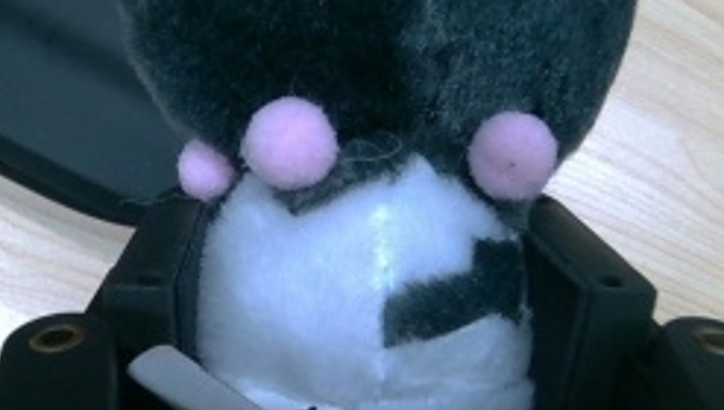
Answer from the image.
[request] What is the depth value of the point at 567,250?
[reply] Around 8.6 centimetres.
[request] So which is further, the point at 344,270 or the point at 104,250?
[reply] The point at 104,250.
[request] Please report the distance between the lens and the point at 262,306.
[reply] Around 8.0 centimetres.
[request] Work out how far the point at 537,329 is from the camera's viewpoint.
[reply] Around 8.7 centimetres.
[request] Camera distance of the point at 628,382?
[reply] Around 7.8 centimetres.
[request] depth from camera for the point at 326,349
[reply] Around 7.7 centimetres.
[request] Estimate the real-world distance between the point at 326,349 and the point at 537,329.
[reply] Around 2.9 centimetres.
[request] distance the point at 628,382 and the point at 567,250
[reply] Around 1.7 centimetres.
